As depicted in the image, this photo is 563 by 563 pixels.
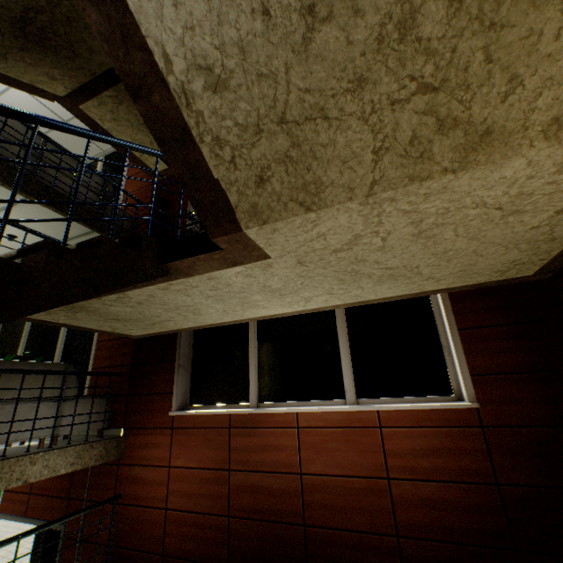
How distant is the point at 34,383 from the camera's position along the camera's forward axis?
12.5ft

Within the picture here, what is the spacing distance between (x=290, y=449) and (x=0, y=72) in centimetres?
611

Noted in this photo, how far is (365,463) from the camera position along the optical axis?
10.4 feet

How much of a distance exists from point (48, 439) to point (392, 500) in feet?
17.1

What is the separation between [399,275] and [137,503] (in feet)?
15.7

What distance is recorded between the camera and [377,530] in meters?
2.96

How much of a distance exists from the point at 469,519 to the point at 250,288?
10.1 ft

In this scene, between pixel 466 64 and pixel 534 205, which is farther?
pixel 534 205

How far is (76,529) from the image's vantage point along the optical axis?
14.2 ft

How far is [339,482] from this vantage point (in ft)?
10.6

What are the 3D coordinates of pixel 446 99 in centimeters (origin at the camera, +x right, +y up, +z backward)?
(74, 81, -125)

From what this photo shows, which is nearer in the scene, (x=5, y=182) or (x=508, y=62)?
(x=508, y=62)

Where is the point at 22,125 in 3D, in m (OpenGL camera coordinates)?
(-3.90, 2.35, -4.24)

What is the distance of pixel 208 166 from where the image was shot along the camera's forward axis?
1.62 metres

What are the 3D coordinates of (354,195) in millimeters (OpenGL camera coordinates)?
(408, 482, -1581)

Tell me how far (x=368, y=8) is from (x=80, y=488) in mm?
6638

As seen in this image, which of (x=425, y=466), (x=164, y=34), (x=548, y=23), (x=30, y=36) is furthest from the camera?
(x=30, y=36)

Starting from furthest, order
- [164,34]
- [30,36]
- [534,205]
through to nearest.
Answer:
[30,36], [534,205], [164,34]

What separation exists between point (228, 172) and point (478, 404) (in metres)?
3.26

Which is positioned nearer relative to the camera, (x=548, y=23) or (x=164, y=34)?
(x=548, y=23)

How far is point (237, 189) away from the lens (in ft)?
5.49

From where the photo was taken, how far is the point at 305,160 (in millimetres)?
1510

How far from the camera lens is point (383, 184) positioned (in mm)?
1519
